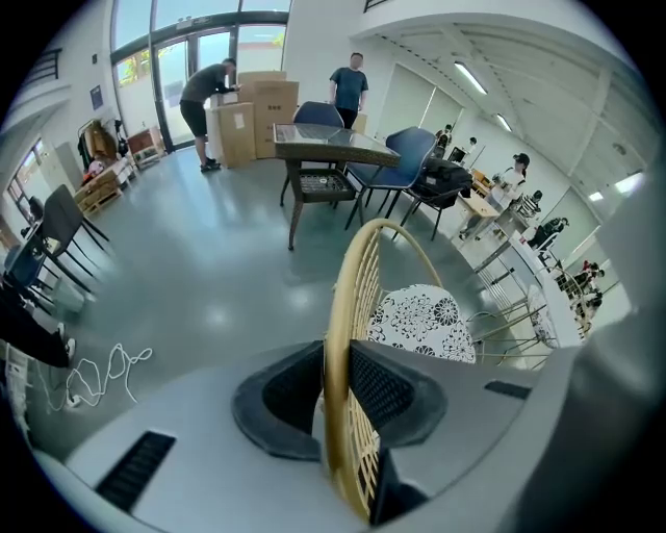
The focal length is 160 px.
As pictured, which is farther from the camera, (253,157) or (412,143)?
(253,157)

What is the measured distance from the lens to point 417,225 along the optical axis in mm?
1544

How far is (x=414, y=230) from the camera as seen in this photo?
1.477 m

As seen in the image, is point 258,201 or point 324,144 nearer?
point 324,144

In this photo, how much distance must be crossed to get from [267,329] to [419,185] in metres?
1.439

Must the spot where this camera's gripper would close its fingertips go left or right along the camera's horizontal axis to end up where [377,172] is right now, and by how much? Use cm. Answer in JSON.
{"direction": "right", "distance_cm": 24.0}

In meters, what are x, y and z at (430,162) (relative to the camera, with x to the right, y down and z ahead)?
(0.818, -0.919, 1.083)

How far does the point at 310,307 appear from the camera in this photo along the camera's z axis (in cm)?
87.1

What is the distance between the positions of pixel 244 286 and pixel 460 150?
625.1 centimetres

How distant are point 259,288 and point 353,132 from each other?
4.052ft

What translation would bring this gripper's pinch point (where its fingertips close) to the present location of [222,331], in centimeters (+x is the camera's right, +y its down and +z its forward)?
(-61.3, 28.0, 60.0)

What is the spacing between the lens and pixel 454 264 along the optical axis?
4.344 ft

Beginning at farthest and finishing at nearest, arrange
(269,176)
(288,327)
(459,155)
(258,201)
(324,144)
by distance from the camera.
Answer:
(459,155)
(269,176)
(258,201)
(288,327)
(324,144)

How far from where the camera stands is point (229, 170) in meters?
1.652

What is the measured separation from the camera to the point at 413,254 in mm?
1270

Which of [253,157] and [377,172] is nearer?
[377,172]

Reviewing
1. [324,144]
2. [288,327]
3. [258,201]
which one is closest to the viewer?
[324,144]

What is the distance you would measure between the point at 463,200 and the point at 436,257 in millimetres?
664

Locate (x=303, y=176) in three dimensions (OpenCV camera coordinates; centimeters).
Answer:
(-23.7, -70.0, 107.2)

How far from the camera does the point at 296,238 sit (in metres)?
1.135

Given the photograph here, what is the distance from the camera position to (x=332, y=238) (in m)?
1.192

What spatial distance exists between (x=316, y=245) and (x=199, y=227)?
1028 millimetres

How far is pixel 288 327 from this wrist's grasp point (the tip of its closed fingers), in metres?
0.772

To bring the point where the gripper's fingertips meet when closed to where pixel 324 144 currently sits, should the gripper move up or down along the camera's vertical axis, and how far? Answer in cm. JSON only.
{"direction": "up", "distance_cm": 59.9}

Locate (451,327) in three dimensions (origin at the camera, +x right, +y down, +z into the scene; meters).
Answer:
(0.332, 0.166, 0.378)

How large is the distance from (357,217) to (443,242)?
982 mm

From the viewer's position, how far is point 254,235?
1095 mm
